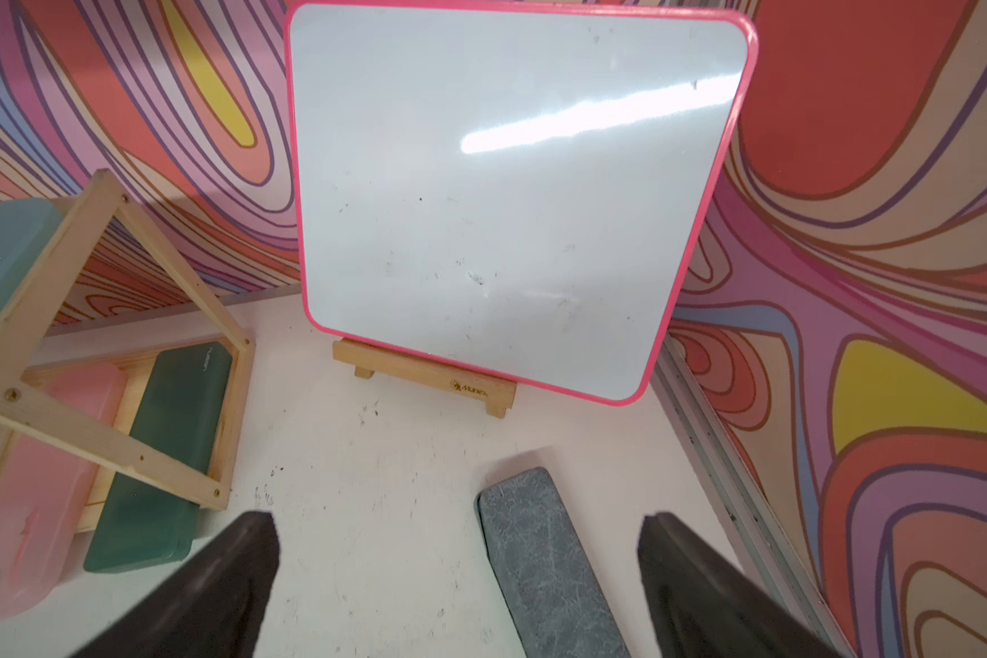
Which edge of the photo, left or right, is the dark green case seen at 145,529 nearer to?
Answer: Left.
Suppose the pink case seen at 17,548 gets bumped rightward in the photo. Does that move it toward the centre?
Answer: Yes.
